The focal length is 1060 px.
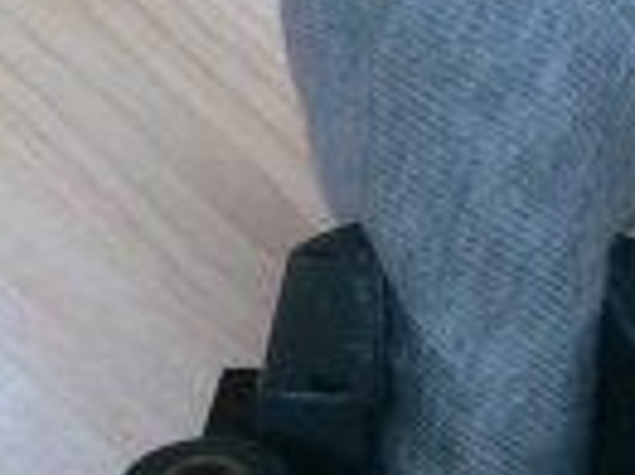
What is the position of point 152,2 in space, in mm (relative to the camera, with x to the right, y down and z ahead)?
(-27, -39, 178)

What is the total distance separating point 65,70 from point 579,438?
11.9 centimetres

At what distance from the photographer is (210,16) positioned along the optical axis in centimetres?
17.6

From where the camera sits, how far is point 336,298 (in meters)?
0.087

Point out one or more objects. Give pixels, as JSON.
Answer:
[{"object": "rolled grey sock", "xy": [482, 186]}]

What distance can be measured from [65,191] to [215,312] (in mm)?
32

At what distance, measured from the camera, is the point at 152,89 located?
6.90 inches

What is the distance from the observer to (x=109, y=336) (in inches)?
6.64

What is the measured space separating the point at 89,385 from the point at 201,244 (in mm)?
28

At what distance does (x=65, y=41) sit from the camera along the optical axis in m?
0.178

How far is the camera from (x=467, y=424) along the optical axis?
0.085m

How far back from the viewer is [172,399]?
16.6cm

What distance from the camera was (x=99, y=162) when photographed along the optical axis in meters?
0.174

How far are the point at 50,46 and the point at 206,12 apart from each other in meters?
0.026

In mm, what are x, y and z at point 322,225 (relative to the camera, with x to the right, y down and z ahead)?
(1, -2, 168)
